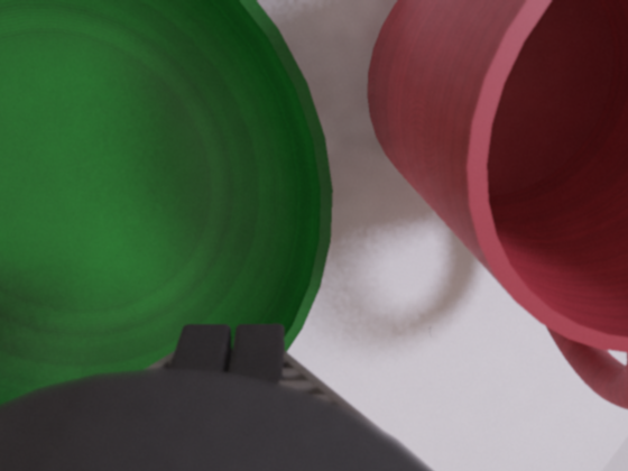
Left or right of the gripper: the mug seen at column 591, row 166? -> Right
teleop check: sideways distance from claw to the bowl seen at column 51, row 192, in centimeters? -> Left by 6.2 cm
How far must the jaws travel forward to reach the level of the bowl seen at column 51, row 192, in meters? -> 0.078 m
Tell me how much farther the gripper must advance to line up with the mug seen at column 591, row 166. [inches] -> 2.8 in
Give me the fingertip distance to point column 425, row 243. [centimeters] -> 10.3 cm
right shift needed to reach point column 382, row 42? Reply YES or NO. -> YES
